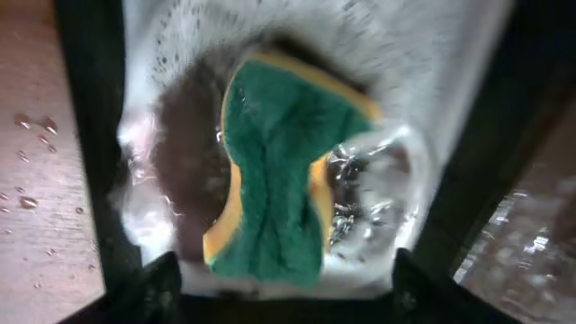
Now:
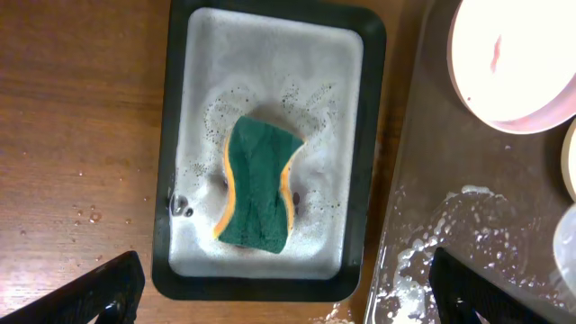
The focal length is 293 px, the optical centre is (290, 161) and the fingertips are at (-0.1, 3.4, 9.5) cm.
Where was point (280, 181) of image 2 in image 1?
[311, 177]
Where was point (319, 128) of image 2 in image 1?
[412, 75]
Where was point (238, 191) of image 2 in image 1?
[247, 200]
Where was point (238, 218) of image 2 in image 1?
[246, 241]
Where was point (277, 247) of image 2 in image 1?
[306, 280]
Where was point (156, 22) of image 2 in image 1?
out of view
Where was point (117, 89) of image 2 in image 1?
out of view
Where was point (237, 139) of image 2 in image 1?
[241, 107]
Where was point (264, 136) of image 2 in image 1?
[293, 108]
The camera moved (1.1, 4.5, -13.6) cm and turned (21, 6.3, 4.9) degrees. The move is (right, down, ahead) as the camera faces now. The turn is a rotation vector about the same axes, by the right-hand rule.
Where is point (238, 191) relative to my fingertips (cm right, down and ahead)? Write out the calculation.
Match in image 1: (247, 200)
Lens distortion: small
Without the rotation = (247, 200) rotated by (-21, -6.3, -4.9) degrees = (214, 329)
Shift in y = 329 - 191 = 138 px
Pixels from centre = 329 - 161 = 168 px
Depth = (focal length * move down - pixels from centre * move ahead) / shift = (293 * 4.5 - 168 * (-13.6)) / 138 = (1318.5 - (-2284.8)) / 138 = 3603.3 / 138 = 26.1 cm
Right of the camera = (x - centre x) * depth / focal length = (238 - 290) * 26.1 / 293 = -4.6 cm
Down from the camera = (y - centre y) * depth / focal length = (191 - 161) * 26.1 / 293 = 2.7 cm
Offset = (right, down, depth) - fingertips = (-4.6, 2.7, 26.1) - (-0.1, 3.4, 9.5) = (-4.5, -0.7, 16.6) cm
If I closed now, would that point be between the fingertips? no
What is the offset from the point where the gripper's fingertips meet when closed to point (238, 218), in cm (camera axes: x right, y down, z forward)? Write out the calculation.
Match in image 1: (246, 241)
Lens distortion: small
Without the rotation = (246, 241) rotated by (-21, -6.3, -4.9) degrees = (214, 386)
Shift in y = 386 - 218 = 168 px
Pixels from centre = 386 - 161 = 225 px
Depth = (focal length * move down - pixels from centre * move ahead) / shift = (293 * 4.5 - 225 * (-13.6)) / 168 = (1318.5 - (-3060)) / 168 = 4378.5 / 168 = 26.1 cm
Right of the camera = (x - centre x) * depth / focal length = (238 - 290) * 26.1 / 293 = -4.6 cm
Down from the camera = (y - centre y) * depth / focal length = (218 - 161) * 26.1 / 293 = 5.1 cm
Offset = (right, down, depth) - fingertips = (-4.6, 5.1, 26.1) - (-0.1, 3.4, 9.5) = (-4.5, 1.7, 16.6) cm
If I closed now, would that point be between the fingertips? no
